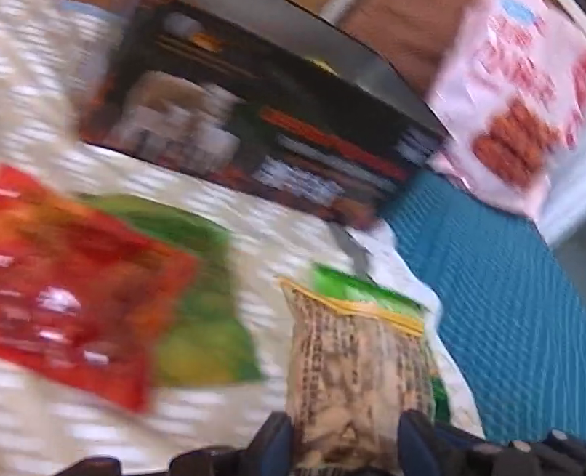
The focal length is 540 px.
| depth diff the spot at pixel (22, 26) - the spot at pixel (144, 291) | 3.7 inches |
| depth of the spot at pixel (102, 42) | 10.2 inches |
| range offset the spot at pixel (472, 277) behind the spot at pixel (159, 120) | 5.7 inches |
